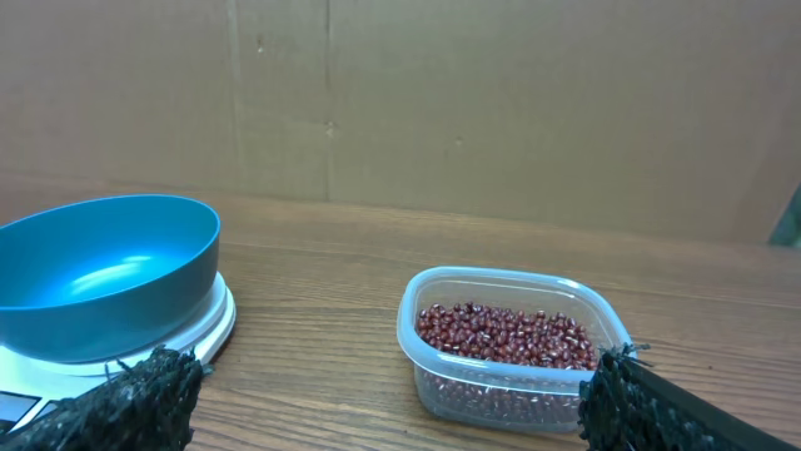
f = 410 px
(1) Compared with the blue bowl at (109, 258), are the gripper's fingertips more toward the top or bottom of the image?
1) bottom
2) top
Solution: 1
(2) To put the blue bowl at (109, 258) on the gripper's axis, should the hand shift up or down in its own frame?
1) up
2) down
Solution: 2
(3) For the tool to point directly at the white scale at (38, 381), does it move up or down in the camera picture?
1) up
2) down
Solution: 2
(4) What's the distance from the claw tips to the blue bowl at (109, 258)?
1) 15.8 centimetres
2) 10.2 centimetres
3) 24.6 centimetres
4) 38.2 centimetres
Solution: 4
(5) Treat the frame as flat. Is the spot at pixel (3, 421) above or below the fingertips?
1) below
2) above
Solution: 1
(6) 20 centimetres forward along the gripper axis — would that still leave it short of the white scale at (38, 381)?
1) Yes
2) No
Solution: 2
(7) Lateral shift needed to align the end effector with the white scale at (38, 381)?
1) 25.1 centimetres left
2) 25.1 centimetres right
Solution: 1
